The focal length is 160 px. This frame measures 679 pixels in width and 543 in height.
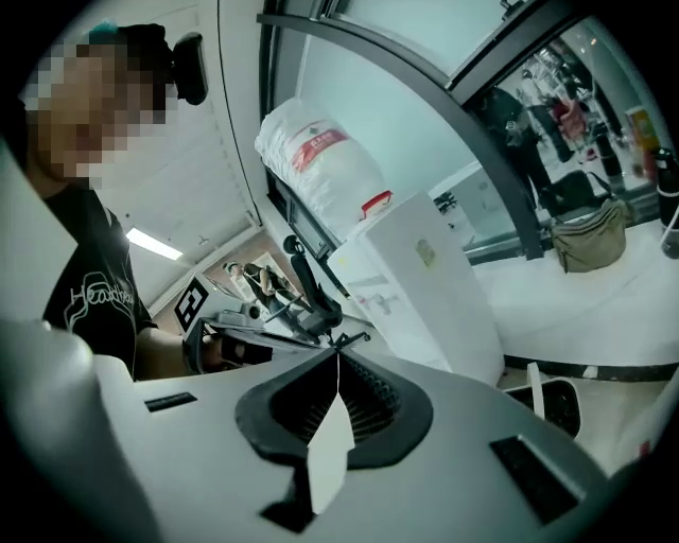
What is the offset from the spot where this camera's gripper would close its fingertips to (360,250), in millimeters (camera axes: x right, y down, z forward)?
(55, -91, 244)

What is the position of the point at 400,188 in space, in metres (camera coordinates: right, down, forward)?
(0.361, -0.465, 0.837)

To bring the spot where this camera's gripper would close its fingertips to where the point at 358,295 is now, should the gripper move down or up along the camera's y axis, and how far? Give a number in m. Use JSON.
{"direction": "down", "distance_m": 0.038}

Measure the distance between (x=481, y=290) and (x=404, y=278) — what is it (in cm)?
35.1

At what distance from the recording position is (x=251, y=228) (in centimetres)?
345.1

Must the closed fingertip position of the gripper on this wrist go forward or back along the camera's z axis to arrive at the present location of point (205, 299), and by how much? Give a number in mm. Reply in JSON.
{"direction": "forward", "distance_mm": 28}

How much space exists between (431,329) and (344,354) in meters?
0.326

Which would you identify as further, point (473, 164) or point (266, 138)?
point (473, 164)

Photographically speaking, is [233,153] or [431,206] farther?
[233,153]

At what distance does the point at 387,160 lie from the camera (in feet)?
2.517

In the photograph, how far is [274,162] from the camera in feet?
1.485

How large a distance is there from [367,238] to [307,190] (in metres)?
0.247

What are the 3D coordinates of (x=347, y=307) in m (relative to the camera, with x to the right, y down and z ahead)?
(0.122, 0.525, 2.104)

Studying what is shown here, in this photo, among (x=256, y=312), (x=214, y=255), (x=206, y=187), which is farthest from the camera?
(x=214, y=255)

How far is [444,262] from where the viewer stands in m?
0.375

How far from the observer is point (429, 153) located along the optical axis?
1.937 ft

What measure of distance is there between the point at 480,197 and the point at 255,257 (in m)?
3.925

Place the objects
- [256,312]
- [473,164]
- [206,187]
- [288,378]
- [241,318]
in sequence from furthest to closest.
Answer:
1. [206,187]
2. [473,164]
3. [256,312]
4. [241,318]
5. [288,378]

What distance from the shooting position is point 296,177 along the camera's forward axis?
1.390ft

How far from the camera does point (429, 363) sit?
39.8 cm

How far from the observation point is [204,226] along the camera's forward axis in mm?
2537

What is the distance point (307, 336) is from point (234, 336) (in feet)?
3.947

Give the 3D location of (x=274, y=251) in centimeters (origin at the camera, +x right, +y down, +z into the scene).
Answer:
(-152.1, -38.5, 362.0)

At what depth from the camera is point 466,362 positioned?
0.357 meters

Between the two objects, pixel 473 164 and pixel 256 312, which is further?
pixel 473 164

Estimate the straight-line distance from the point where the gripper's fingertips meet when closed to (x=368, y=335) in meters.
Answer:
1.619

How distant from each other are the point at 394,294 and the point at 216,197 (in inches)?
127.56
